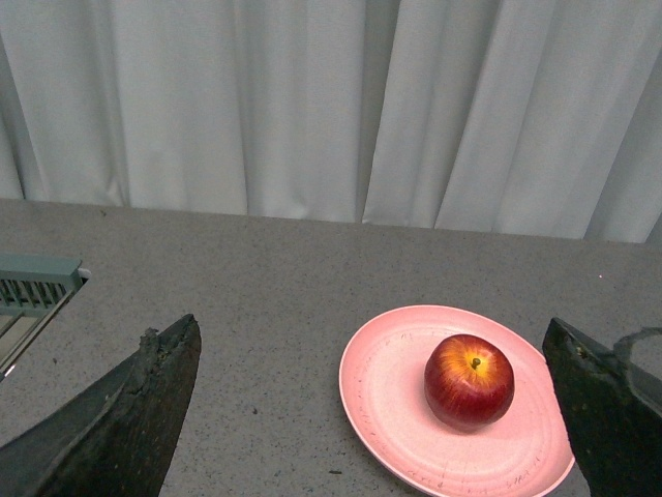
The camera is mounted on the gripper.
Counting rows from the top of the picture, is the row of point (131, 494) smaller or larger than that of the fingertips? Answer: larger
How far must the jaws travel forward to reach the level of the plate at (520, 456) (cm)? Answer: approx. 15 centimetres
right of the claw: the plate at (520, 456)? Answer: yes
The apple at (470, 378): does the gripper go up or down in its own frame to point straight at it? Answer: down
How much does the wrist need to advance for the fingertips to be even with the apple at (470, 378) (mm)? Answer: approx. 177 millimetres
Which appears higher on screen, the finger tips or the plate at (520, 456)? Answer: the finger tips
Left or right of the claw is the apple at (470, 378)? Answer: right
